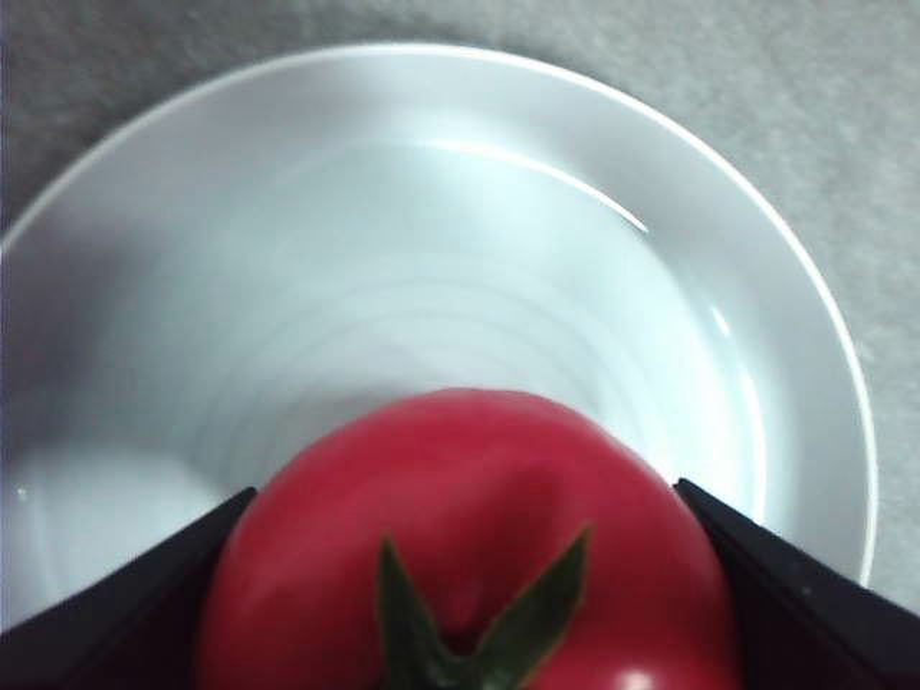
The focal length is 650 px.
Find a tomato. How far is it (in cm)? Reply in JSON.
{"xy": [480, 482], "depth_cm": 8.1}
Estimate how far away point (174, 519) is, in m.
0.137
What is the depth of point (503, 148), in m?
0.129
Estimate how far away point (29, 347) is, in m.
0.124
